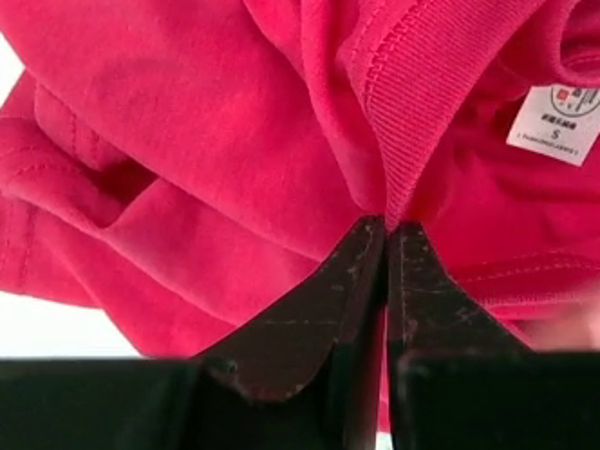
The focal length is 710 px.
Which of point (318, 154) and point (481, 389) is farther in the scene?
point (318, 154)

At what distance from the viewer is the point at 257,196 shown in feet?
0.604

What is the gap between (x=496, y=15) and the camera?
5.25 inches

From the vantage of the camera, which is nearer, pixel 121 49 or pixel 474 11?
pixel 474 11

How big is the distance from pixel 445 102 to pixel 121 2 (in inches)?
3.45

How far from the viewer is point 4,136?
0.664 ft

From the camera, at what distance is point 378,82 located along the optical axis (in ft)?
0.450

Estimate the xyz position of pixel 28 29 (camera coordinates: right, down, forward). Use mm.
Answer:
(-69, -50, 188)

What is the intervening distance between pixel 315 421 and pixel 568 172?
154 millimetres

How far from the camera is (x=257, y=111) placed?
18.0 centimetres

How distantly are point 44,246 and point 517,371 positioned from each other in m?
0.221

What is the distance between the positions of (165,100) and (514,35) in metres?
0.088

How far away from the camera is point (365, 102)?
0.139 m

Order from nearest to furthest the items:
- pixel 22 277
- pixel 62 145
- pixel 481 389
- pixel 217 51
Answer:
pixel 481 389 < pixel 217 51 < pixel 62 145 < pixel 22 277

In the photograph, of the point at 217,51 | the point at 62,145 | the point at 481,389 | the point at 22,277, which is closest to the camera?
the point at 481,389

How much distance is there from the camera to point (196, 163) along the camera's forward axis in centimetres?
18.3

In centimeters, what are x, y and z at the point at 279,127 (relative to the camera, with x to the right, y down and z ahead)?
(-0.5, -2.5, 18.2)

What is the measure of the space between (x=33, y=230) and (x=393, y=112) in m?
0.140

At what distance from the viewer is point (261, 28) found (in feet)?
0.556

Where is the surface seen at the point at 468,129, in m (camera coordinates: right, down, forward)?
(0.046, -0.026, 0.188)

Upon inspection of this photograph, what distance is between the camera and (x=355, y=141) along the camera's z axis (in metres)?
0.154

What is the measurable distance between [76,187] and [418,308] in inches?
5.02

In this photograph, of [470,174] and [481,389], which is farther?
[470,174]
